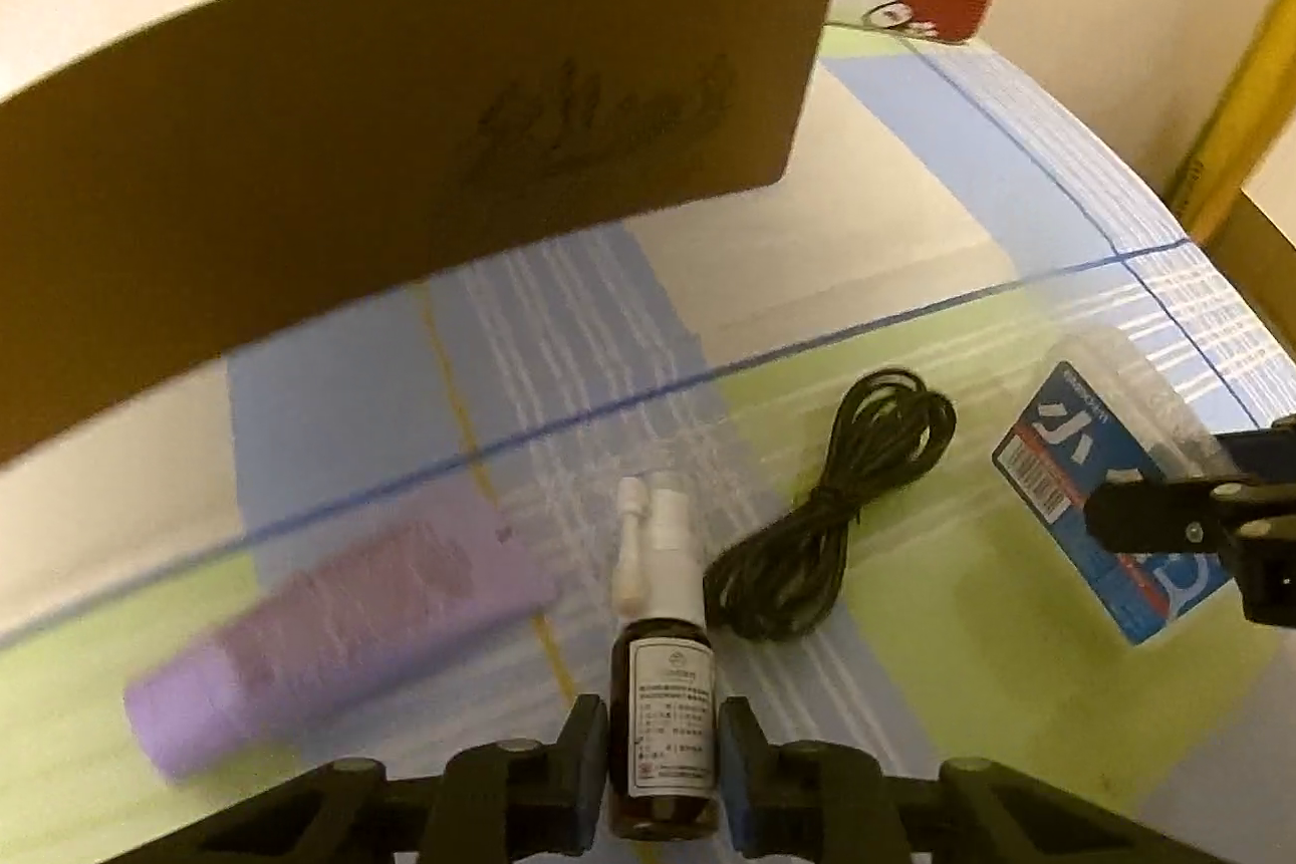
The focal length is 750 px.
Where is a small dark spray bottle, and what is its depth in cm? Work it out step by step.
Position in the image: (662, 692)
Endpoints: (612, 657), (714, 655)
Size in the image = sqrt((714 - 612)**2 + (657 - 655)**2) = 102 px
Real size ~ 2.0 cm
Depth = focal length * real size / size in the image = 750 * 2.0 / 102 = 14.7 cm
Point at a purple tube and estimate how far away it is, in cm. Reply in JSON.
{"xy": [387, 606], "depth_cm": 16.8}
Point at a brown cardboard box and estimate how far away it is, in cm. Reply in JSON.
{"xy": [298, 145], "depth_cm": 16.3}
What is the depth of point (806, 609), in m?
0.183
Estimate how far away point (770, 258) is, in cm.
25.3
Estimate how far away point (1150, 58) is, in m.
0.840
